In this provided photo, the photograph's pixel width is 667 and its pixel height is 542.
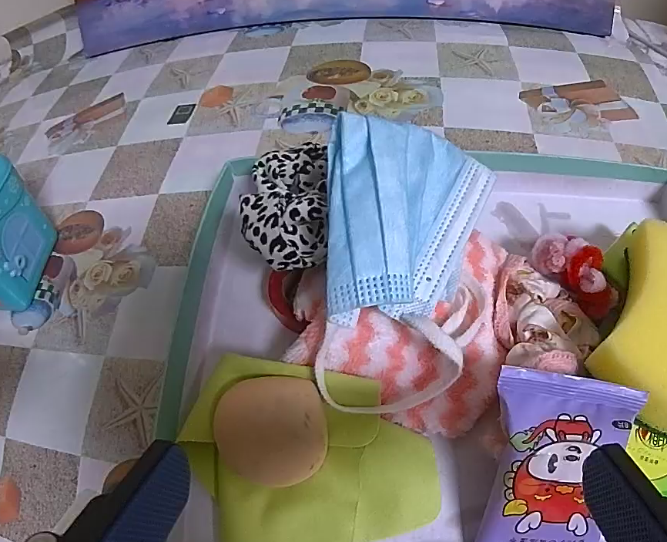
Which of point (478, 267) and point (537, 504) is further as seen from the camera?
point (478, 267)

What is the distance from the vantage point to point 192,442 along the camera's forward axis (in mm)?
203

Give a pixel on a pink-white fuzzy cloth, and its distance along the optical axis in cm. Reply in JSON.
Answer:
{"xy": [420, 364], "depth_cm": 20.8}

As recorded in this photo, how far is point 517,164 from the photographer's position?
267 mm

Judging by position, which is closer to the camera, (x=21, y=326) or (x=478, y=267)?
(x=478, y=267)

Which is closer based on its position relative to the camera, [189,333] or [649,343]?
[649,343]

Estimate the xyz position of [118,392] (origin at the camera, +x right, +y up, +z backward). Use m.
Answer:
(-0.122, -0.066, -0.240)

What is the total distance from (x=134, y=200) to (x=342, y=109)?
168 millimetres

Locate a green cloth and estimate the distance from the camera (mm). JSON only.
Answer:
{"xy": [328, 503], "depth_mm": 189}

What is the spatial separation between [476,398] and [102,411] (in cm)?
19.8

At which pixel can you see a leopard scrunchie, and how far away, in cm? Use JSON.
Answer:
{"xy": [286, 217], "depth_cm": 22.3}

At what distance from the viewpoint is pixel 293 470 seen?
18.7cm

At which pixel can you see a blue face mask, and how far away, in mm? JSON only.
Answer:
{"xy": [397, 217], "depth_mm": 186}

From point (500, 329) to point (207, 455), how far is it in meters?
0.150

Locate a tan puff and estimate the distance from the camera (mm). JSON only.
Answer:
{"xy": [272, 431], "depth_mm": 189}

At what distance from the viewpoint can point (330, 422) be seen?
0.197 meters

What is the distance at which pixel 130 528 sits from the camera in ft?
0.252

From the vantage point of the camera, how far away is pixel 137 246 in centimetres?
29.9

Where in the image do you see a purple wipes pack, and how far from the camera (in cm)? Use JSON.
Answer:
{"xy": [551, 487], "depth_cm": 14.8}

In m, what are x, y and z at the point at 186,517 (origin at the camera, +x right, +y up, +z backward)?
(-0.074, -0.116, -0.197)

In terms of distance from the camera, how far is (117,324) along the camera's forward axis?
266mm

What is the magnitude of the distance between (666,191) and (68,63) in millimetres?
640

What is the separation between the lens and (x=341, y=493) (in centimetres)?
19.1
